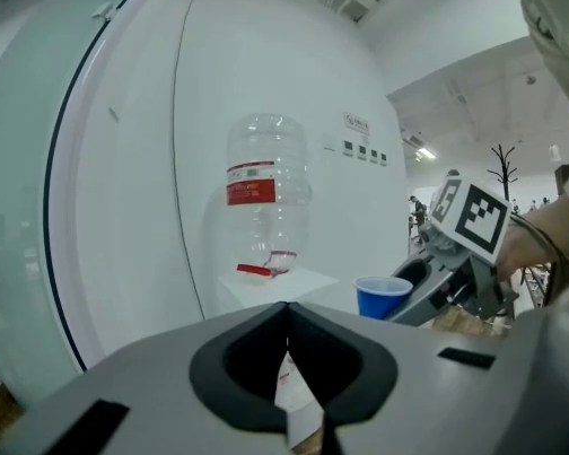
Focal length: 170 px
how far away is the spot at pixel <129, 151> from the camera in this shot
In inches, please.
18.2
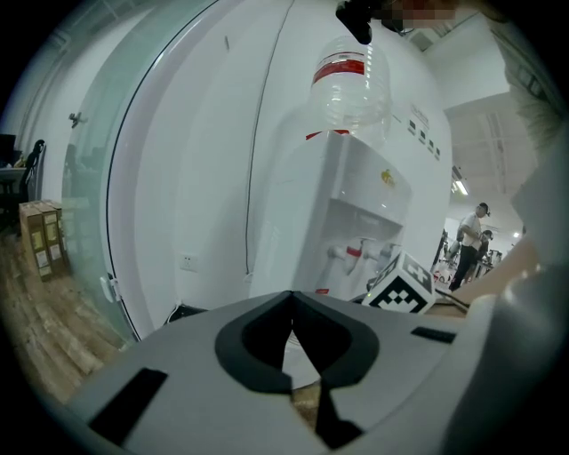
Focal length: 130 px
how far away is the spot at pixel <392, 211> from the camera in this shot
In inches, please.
9.2
